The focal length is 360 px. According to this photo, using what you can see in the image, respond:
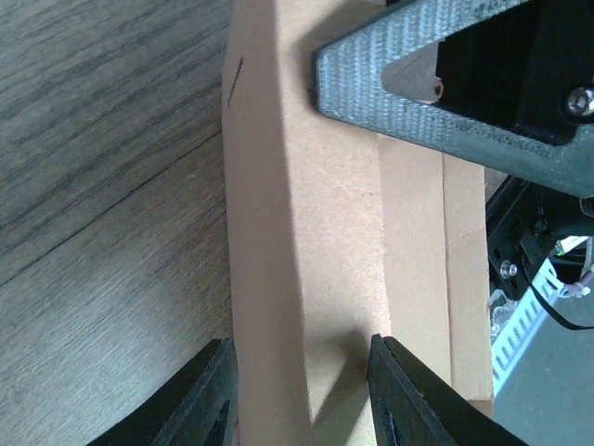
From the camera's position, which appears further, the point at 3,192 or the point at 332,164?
the point at 3,192

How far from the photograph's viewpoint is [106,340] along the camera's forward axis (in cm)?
17.9

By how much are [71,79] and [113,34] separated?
32mm

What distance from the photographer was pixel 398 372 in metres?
0.071

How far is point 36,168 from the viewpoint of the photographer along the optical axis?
167 millimetres

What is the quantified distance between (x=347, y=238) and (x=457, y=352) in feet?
0.702

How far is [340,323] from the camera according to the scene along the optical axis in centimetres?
9.3

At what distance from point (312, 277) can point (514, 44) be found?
0.083 metres

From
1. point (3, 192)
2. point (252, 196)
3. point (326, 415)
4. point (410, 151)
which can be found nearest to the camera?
point (326, 415)

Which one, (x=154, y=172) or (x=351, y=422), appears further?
(x=154, y=172)

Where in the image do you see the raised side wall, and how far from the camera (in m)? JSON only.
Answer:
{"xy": [264, 232], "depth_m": 0.116}

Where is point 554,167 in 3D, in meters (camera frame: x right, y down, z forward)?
(0.064, -0.015, 0.091)

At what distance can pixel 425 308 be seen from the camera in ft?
0.845

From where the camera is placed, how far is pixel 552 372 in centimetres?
35.5

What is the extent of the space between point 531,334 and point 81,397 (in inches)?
14.32

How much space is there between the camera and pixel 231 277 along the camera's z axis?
201 millimetres

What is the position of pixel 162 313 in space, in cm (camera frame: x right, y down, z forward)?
(-7.3, 4.6, 19.2)

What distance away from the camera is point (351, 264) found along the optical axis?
0.310 ft
